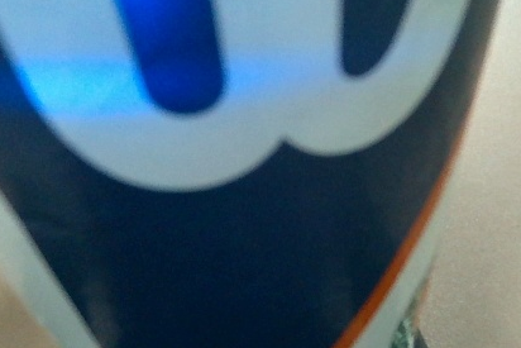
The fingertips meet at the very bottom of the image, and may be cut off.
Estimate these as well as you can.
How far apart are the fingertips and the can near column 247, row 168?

Roughly 12.5 centimetres.

